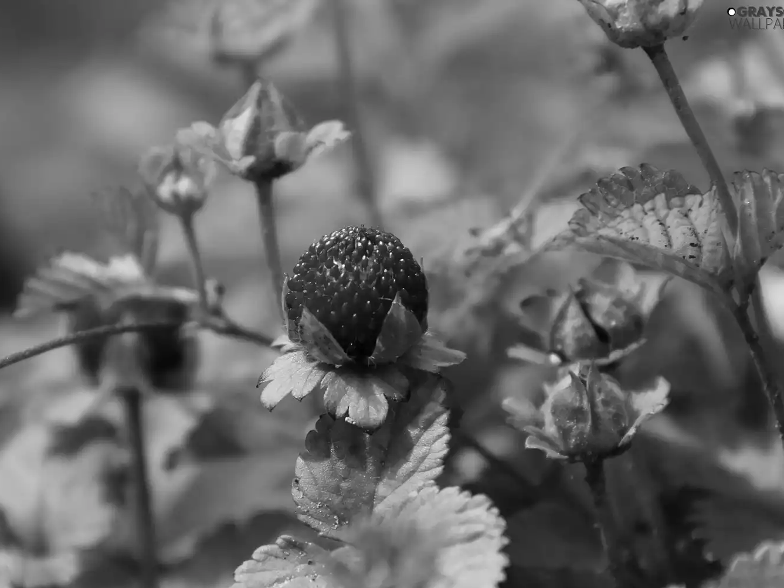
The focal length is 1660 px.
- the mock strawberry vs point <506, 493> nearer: The mock strawberry
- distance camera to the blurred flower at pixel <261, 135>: 5.8in
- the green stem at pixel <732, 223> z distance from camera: 5.5in
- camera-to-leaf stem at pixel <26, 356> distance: 5.8in
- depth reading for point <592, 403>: 5.4in
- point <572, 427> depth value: 5.5in
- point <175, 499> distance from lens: 7.7in
